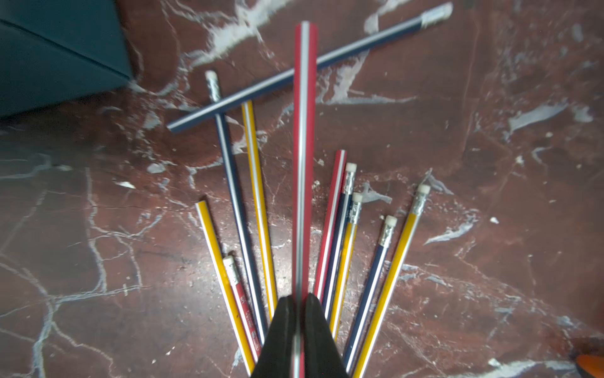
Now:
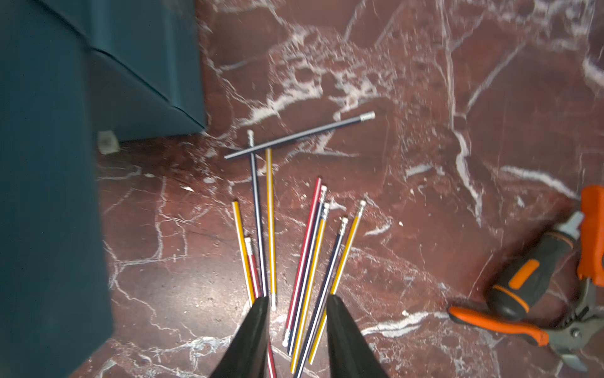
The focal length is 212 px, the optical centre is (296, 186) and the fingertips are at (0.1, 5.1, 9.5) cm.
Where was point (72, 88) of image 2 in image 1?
out of view
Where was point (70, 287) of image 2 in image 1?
out of view
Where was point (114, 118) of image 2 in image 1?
out of view
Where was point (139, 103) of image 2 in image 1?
out of view
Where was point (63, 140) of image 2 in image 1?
out of view
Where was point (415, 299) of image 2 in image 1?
[514, 341]
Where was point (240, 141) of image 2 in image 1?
[196, 95]
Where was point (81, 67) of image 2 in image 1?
out of view
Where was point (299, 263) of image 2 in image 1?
[315, 292]
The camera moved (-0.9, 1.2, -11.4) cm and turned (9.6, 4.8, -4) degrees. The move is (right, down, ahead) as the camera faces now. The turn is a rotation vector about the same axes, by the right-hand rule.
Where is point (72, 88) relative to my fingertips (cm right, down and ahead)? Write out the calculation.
In image 1: out of view, so can't triangulate
Depth: about 10.2 cm
Right of the camera: about -10.8 cm
Down from the camera: about -4.4 cm
Offset = (right, down, depth) - fingertips = (-10.8, -4.4, 10.2) - (0.1, 5.1, 9.5) = (-10.9, -9.5, 0.7) cm
Would closing now pinch that exact spot? no
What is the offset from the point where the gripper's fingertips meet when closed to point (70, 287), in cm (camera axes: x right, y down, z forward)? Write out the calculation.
In image 1: out of view, so can't triangulate
Depth: about 9.1 cm
Right of the camera: about -9.7 cm
Down from the camera: about 4.0 cm
Offset = (right, down, depth) - fingertips = (-9.7, 4.0, 9.1) - (0.1, 5.1, 9.5) = (-9.8, -1.1, -0.4) cm
Would closing now pinch that exact spot? no
